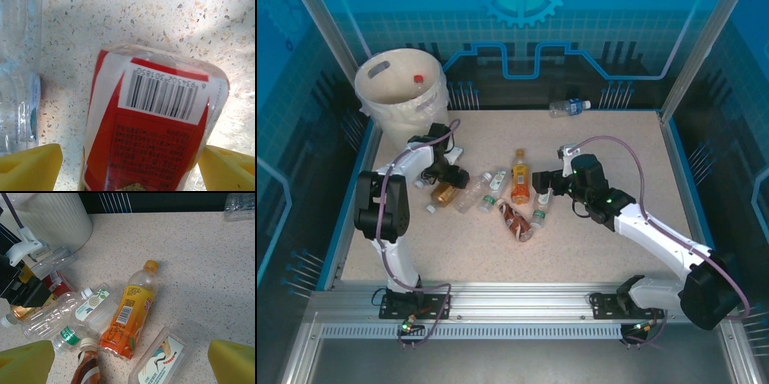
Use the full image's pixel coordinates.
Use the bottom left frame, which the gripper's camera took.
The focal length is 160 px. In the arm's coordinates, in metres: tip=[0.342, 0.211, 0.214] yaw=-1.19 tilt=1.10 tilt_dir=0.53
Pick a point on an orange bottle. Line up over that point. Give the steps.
Orange bottle: at (129, 312)
Where the gripper would land: (159, 376)
Error right in the picture ≈ -0.040 m
Error up in the picture ≈ 0.099 m
Picture right, in the arm's axes = (cos(yaw), sin(yaw)) = (cos(-1.19), sin(-1.19)) = (0.372, -0.928)
Picture up, in the arm's axes = (-sin(yaw), cos(yaw)) = (0.928, 0.372)
Move = error right × picture right + error up × picture up = -0.040 × (0.372, -0.928) + 0.099 × (0.928, 0.372) = (0.077, 0.074) m
New position = tip + move = (0.342, 0.211) + (0.077, 0.074) = (0.419, 0.285) m
Distance to move = √(0.077² + 0.074²) = 0.107 m
Already lined up (within 0.02 m)? 0.107 ≥ 0.02, so no
